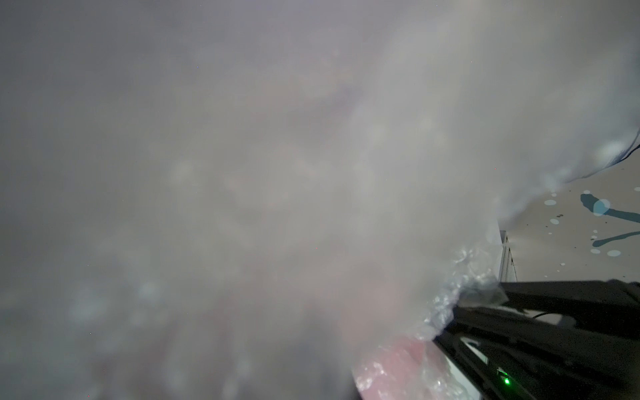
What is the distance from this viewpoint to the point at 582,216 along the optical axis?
1.323 ft

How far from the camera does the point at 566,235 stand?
43.1 cm

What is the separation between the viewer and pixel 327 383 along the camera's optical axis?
0.098 m

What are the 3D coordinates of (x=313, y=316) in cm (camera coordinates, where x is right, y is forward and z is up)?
(-0.2, 9.9, -5.0)

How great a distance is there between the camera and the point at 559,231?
1.429ft

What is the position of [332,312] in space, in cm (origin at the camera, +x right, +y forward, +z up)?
(0.6, 10.6, -5.1)

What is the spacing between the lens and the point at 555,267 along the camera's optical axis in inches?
18.33

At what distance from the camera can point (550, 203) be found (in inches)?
16.74

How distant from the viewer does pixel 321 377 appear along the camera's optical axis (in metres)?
0.097

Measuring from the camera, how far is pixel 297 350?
0.296 ft

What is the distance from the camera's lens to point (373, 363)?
0.112m

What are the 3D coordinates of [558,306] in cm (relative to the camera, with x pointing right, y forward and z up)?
(11.9, 11.1, -5.1)
